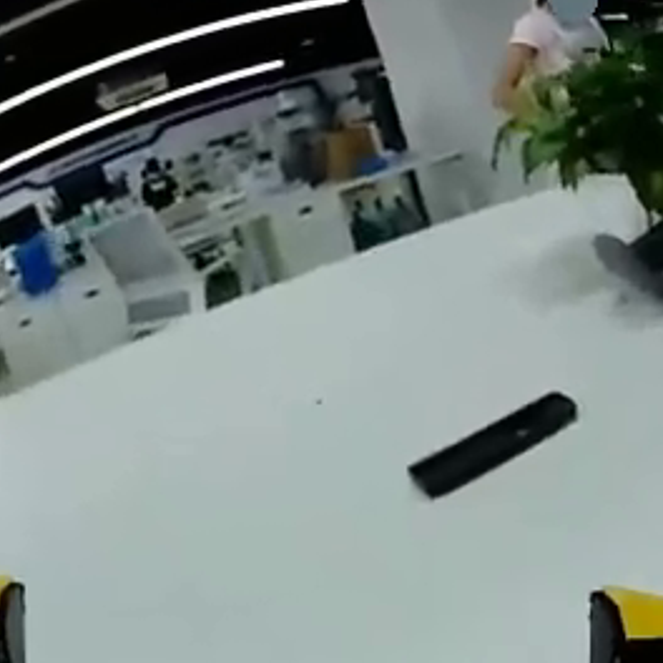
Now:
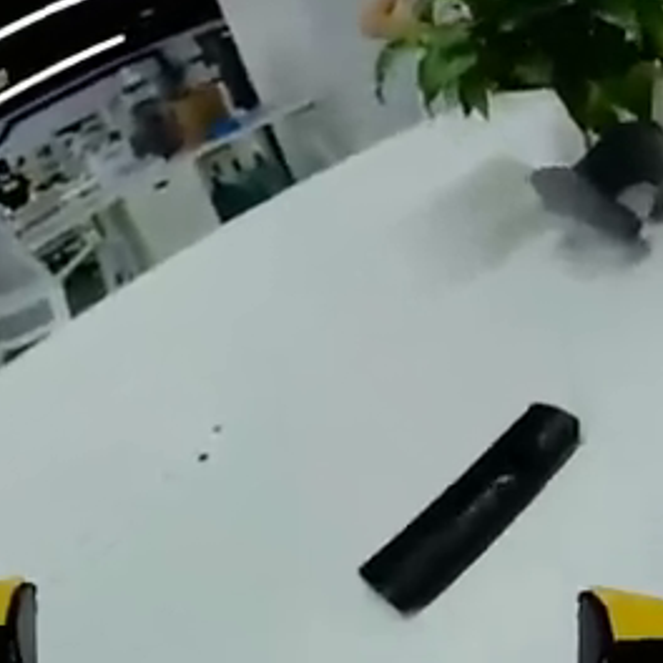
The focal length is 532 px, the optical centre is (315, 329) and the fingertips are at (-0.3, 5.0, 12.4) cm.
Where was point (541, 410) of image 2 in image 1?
[556, 397]
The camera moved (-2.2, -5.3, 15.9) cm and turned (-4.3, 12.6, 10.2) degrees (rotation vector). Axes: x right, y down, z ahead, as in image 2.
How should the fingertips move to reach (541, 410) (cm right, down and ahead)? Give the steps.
Same point in image 1: (556, 397)
Lens distortion: too large to triangulate
Depth ~ 29.5 cm
Right of the camera ~ 13.5 cm
Down from the camera ~ 4.9 cm
From the fingertips = (right, down, depth) - fingertips = (13.5, 4.9, 29.5) - (-0.3, 5.0, 12.4) = (13.8, -0.1, 17.1) cm
If I closed now, would that point be between the fingertips? no
